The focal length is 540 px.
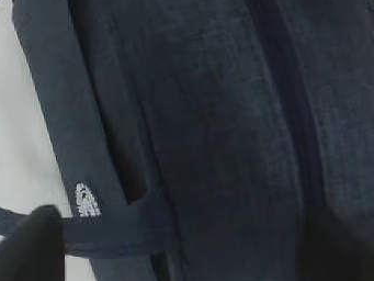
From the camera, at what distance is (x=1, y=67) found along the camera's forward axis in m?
0.335

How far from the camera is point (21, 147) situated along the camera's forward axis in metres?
0.334

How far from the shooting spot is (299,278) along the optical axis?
122 millimetres

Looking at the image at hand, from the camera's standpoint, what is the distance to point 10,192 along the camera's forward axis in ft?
1.090

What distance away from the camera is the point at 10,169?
1.092 feet

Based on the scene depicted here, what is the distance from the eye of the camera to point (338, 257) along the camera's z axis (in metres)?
0.099

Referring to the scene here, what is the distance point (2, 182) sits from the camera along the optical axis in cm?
33.2

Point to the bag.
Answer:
(194, 73)
